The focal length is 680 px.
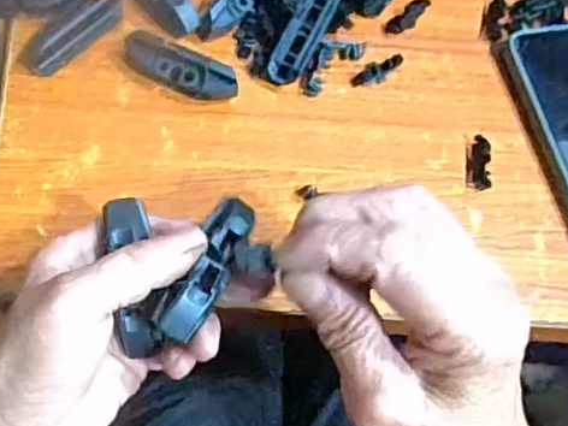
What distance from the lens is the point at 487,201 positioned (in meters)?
0.42

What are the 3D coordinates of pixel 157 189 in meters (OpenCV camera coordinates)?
(-0.073, -0.013, 0.376)

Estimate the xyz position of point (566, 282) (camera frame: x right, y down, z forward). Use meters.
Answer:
(0.152, 0.040, 0.410)

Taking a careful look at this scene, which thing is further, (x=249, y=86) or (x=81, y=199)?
(x=249, y=86)

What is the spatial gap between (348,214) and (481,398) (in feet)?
0.26

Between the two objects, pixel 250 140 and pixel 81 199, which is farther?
pixel 250 140

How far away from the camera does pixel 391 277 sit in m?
0.23

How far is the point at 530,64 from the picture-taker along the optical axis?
45.8cm

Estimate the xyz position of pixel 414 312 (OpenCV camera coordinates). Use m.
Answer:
(0.042, 0.034, 0.235)

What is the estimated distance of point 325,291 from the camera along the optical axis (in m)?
0.26

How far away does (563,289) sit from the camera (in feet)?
1.34

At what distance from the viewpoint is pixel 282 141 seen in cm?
40.8

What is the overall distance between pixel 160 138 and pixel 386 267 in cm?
20.0

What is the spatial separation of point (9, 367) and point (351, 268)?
13.6cm

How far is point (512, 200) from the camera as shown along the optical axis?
0.43 metres

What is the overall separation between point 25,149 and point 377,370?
23.5cm

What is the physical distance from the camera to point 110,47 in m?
0.41

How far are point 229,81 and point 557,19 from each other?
226mm

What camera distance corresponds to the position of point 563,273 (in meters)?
0.41

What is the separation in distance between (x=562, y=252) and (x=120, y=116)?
26.4 centimetres
